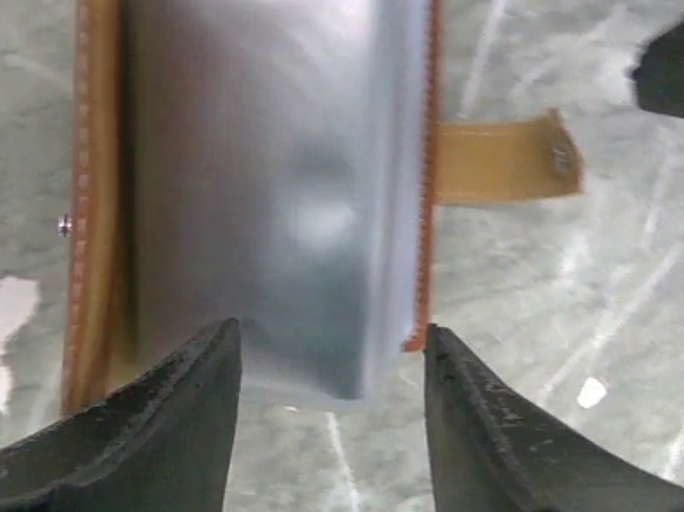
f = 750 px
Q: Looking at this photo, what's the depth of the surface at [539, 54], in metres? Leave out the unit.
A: 0.207
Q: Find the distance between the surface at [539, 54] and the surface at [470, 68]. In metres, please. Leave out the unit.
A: 0.022
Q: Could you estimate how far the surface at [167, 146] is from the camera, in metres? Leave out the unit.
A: 0.154
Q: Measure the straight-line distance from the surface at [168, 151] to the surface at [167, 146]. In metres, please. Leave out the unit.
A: 0.001
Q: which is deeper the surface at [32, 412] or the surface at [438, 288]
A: surface at [438, 288]
